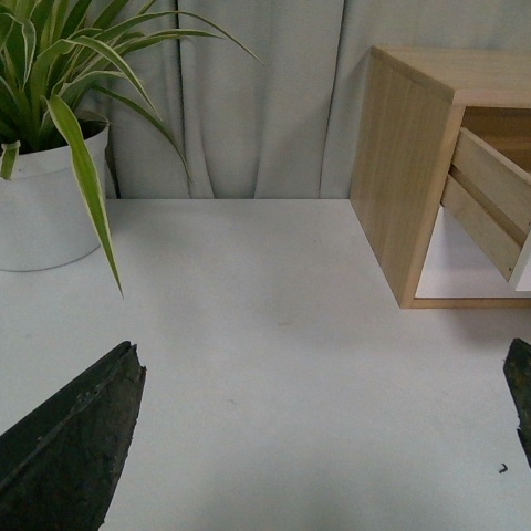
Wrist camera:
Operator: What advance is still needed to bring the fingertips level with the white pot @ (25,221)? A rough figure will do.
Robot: 32 cm.
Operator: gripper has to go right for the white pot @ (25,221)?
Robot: No.
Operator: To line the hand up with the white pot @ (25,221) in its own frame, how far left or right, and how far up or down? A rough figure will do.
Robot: 26 cm to the left, 11 cm down.
